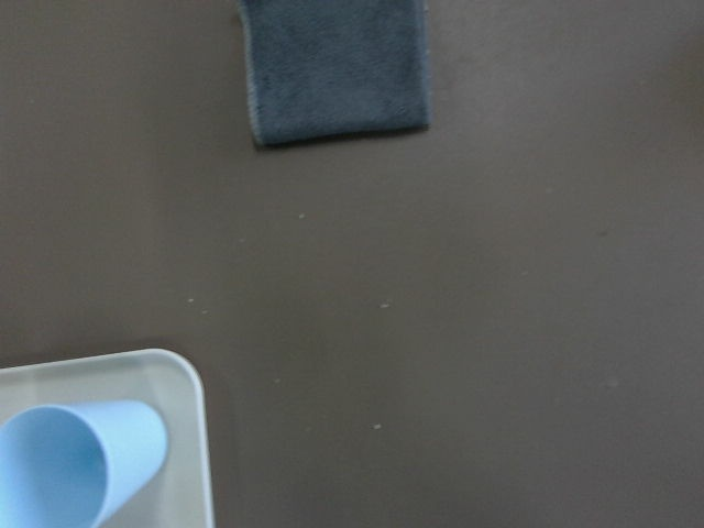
How far is pixel (354, 32) from where the picture was taken?

35.1cm

Say the depth of pixel (498, 248).

33.3cm

Taking 44cm as the threshold, is pixel (660, 239) beyond it from the camera? Reply YES or NO.

NO

Along the viewing direction, how far away is pixel (492, 374)?

32.5cm

Given 20cm, is pixel (239, 507) nearer the camera than that? Reply YES or NO.

NO

Please tell me the depth of pixel (486, 144) as seen from the camera.

34.2cm

distance from camera to pixel (651, 75)?

33.4cm

